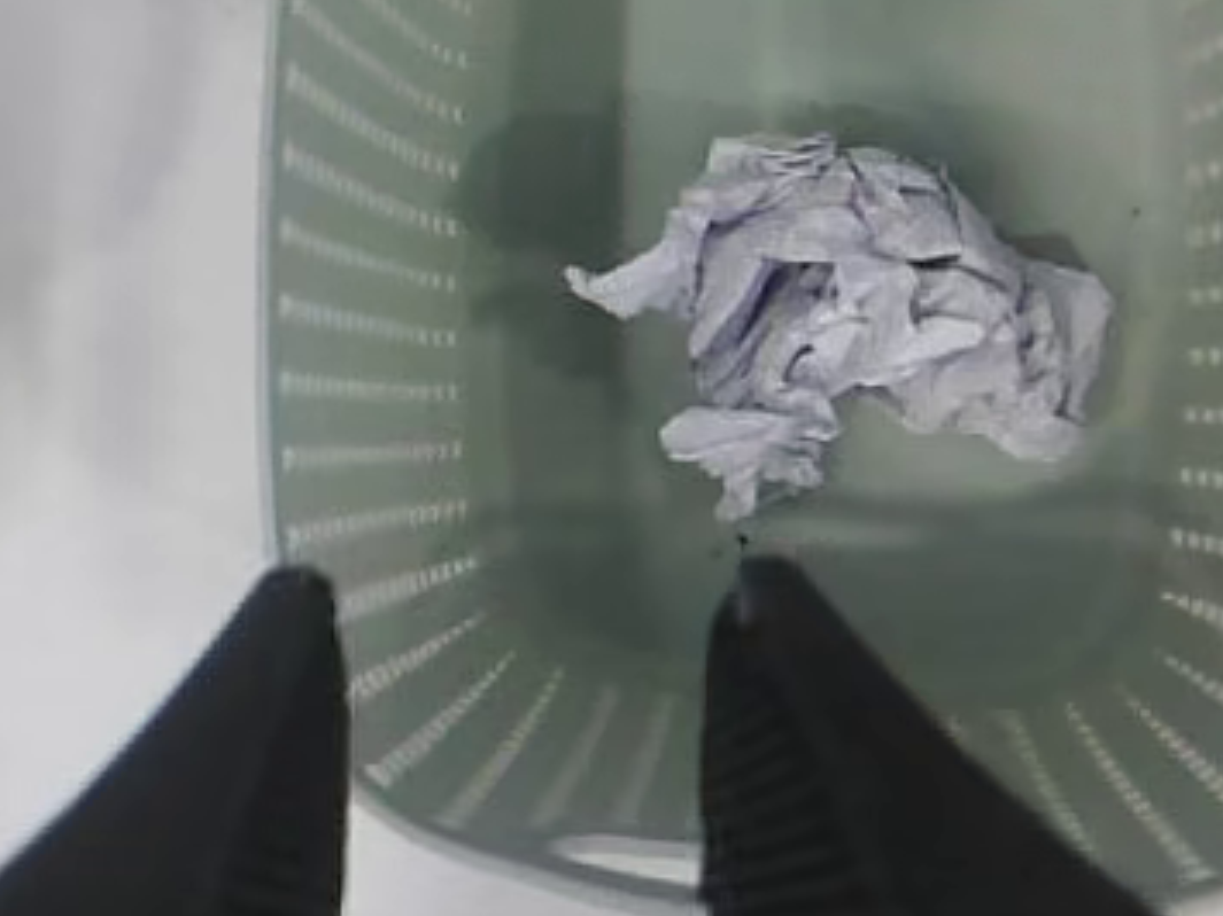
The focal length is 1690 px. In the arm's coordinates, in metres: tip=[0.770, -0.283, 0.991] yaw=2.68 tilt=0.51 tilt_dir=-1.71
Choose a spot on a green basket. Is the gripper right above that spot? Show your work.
Green basket: pixel (456, 187)
Going straight down, the gripper lands at: (672, 449)
Error right in the picture ≈ -0.040 m
Error up in the picture ≈ 0.049 m
Picture right, in the arm's axes = (cos(yaw), sin(yaw)) = (cos(2.68), sin(2.68)) = (-0.895, 0.445)
Picture up, in the arm's axes = (-sin(yaw), cos(yaw)) = (-0.445, -0.895)
Move = error right * picture right + error up * picture up = -0.040 * (-0.895, 0.445) + 0.049 * (-0.445, -0.895) = (0.014, -0.062) m
Target = tip + move = (0.770, -0.283) + (0.014, -0.062) = (0.784, -0.345) m
Length of the move = sqrt(0.014^2 + (-0.062)^2) = 0.064 m
Lined up (within 0.02 m)? 0.064 >= 0.02, so no
